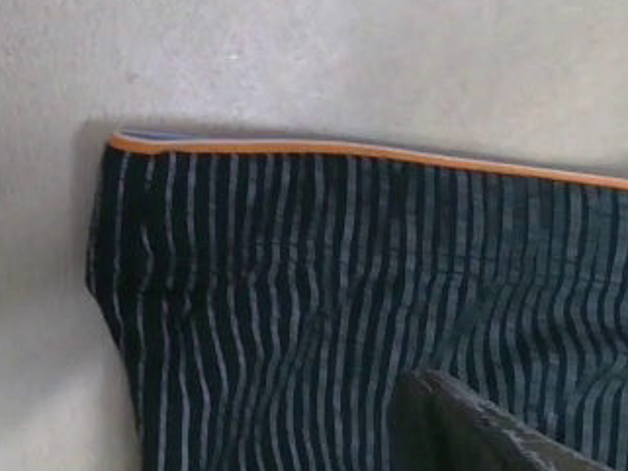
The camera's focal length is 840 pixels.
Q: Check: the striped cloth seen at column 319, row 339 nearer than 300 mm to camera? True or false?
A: true
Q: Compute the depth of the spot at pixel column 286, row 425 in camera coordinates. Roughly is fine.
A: 201 mm
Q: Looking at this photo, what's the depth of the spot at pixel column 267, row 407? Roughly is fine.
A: 197 mm
